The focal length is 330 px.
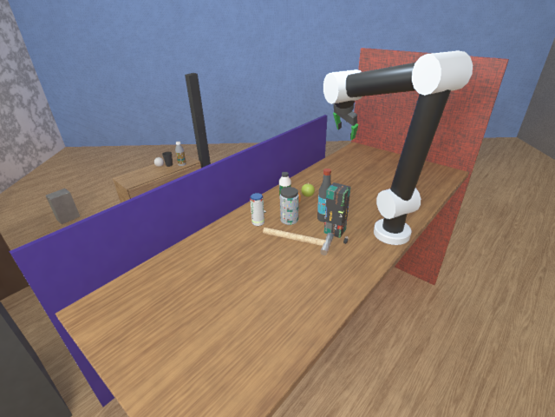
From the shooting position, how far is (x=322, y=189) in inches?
52.63

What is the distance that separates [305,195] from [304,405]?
1.006m

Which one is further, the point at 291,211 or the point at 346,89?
the point at 291,211

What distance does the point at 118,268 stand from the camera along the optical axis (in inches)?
55.17

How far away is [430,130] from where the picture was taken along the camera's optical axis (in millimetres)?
1014

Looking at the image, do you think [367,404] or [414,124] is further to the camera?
[367,404]

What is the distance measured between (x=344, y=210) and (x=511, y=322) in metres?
1.473

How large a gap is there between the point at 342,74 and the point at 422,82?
32.3 cm

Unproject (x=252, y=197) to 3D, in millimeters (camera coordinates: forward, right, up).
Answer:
(1332, -99, 44)

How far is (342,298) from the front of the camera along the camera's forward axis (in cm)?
105.5

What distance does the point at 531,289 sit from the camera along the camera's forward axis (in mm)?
2161

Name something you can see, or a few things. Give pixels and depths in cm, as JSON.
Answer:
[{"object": "jar", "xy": [289, 205], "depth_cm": 133.8}, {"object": "hammer", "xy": [303, 238], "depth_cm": 128.4}, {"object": "box", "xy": [336, 208], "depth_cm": 125.2}, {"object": "can", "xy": [257, 209], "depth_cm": 134.6}]

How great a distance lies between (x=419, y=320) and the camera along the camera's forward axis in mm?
1982

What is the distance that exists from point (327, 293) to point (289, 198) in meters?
0.419

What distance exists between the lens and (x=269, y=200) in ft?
5.150

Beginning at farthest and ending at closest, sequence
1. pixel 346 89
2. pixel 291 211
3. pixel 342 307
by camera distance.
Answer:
pixel 291 211 > pixel 346 89 > pixel 342 307

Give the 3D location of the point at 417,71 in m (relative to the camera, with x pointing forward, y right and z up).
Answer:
(0.948, 0.401, 0.391)

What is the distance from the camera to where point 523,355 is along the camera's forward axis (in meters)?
1.775
